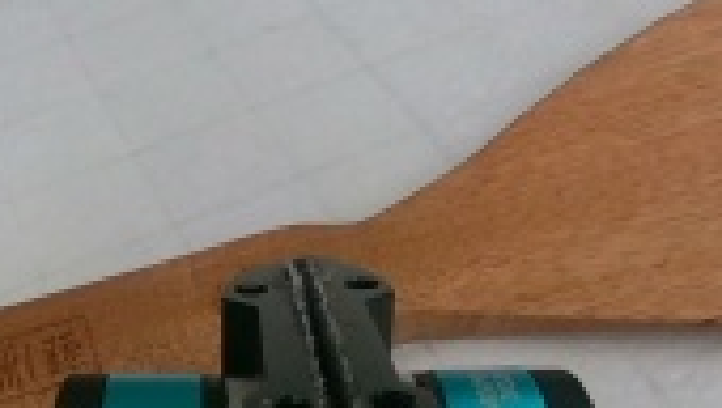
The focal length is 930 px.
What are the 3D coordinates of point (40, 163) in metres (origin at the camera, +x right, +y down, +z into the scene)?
(-0.057, -0.008, 0.160)

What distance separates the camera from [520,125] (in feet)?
0.536

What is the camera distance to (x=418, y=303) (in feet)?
0.444

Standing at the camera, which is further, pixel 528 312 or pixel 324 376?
pixel 528 312

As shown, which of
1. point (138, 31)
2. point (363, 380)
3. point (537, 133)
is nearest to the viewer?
point (363, 380)

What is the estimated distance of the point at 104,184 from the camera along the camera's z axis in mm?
157

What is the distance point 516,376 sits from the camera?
7.9 cm

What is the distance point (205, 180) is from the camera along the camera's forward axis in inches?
6.21

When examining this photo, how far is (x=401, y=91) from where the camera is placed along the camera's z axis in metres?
0.174

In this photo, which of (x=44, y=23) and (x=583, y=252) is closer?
(x=583, y=252)

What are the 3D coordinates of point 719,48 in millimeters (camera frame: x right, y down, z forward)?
(60, -26, 173)

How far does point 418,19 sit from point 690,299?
0.262 feet

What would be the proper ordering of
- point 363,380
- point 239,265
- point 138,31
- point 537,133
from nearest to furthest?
point 363,380 → point 239,265 → point 537,133 → point 138,31

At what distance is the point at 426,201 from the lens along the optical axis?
15.1 cm

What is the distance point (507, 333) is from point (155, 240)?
0.057m

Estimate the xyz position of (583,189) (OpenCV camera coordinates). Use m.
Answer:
(0.033, -0.002, 0.151)

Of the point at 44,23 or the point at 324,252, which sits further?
the point at 44,23

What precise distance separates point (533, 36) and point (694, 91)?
33 mm

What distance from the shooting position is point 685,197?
0.490ft

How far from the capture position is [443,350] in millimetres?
135

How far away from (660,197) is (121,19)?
10.9cm

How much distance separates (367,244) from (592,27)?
71 mm

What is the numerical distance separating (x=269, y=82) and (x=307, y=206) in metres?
0.033
